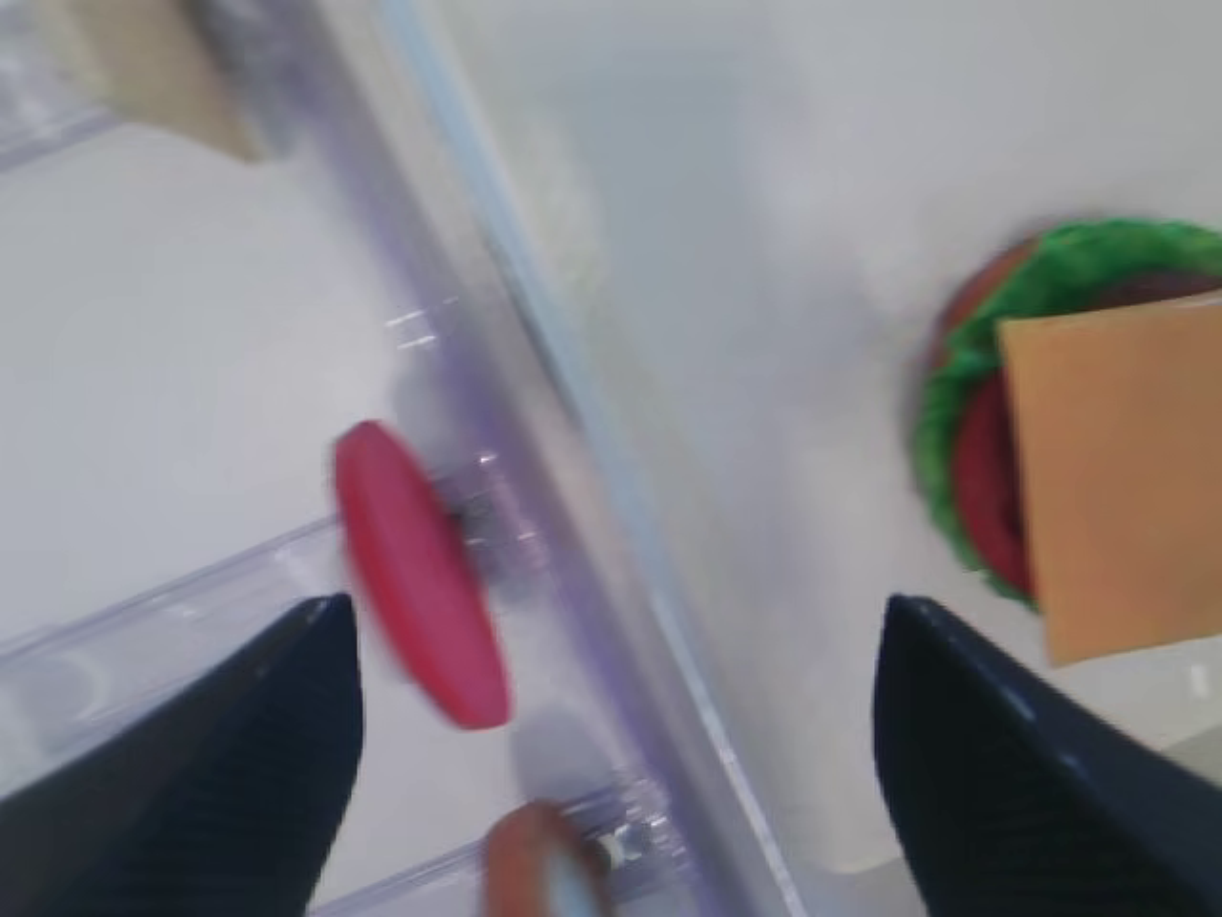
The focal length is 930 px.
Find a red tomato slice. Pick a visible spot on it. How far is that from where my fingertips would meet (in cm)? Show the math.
Where the fingertips would meet: pixel (621, 631), depth ≈ 12.1 cm
Red tomato slice: pixel (419, 574), depth ≈ 21.3 cm
Forward = object depth - fingertip depth = 21.3 - 12.1 = 9.2 cm
Right of the fingertips ≈ -4.5 cm
Down from the fingertips ≈ 0.8 cm
Total distance = √(forward² + right² + down²) = √(9.2² + (-4.5)² + 0.8²) = 10.3 cm
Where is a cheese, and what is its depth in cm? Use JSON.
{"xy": [1116, 490], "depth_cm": 22.3}
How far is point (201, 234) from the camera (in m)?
0.252
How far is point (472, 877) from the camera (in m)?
0.301
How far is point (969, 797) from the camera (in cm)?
9.3
